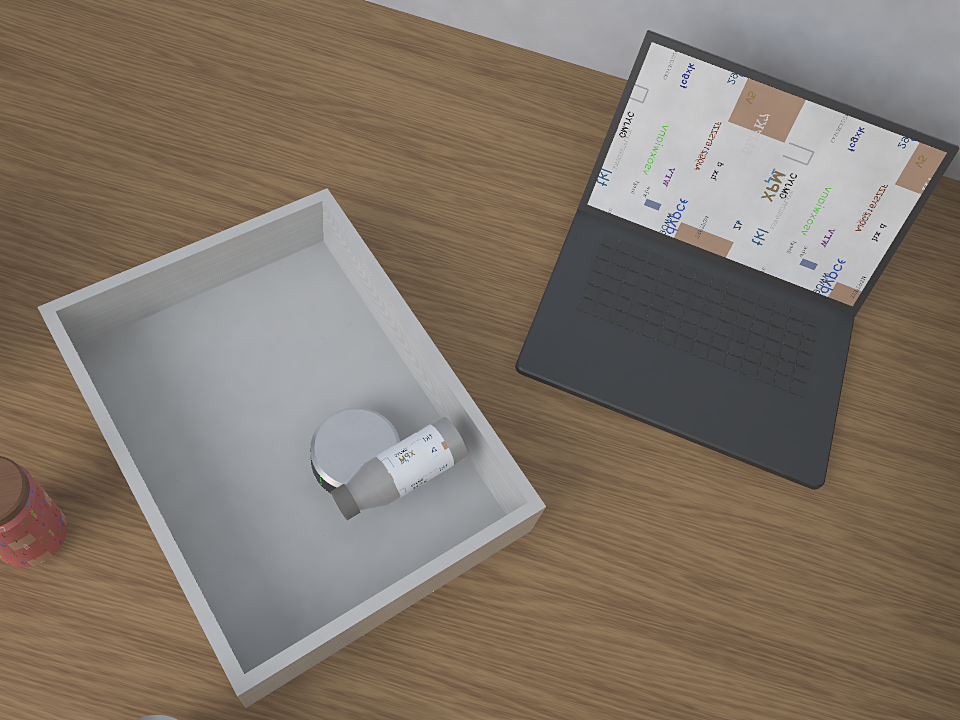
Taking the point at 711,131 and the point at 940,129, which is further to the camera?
the point at 940,129

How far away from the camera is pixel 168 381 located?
890 mm

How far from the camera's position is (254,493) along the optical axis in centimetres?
85.0

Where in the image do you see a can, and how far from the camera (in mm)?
(348, 444), 849 mm

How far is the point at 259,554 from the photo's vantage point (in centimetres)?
82.5

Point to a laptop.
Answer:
(728, 256)

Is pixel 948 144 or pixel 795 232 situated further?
pixel 795 232

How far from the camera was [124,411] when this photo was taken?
869 mm

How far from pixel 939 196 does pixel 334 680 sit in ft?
3.102

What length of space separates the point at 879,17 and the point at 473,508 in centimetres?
71.0

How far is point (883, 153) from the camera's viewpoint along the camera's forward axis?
3.097 ft

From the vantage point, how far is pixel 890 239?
3.232 ft

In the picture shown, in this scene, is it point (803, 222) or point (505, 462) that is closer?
point (505, 462)

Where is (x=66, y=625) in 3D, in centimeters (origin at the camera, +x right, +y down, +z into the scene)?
(-35.6, 22.9, 77.7)

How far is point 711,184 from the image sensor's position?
1.001 metres

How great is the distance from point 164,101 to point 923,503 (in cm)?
95.6

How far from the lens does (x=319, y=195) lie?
0.931 metres

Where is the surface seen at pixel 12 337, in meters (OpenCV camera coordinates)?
(-0.462, -0.022, 0.892)

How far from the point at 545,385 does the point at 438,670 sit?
0.309m
